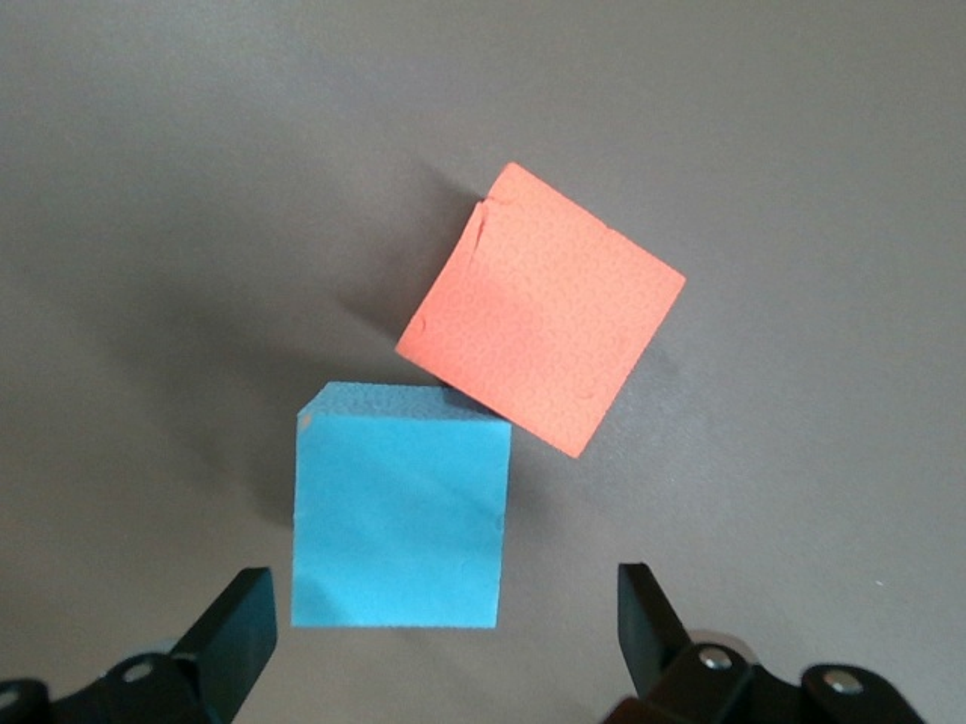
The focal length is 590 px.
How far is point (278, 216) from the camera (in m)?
0.21
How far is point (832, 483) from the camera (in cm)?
23.5
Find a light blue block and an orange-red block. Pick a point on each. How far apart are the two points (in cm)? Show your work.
Light blue block: at (400, 506), depth ≈ 16.2 cm
Orange-red block: at (542, 306), depth ≈ 15.8 cm
Offset in the image plane ≈ 6.7 cm
Depth offset = 16.2 - 15.8 = 0.4 cm
Total distance = √(offset in the image plane² + depth offset²) = √(6.7² + 0.4²) = 6.7 cm
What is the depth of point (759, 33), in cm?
21.7
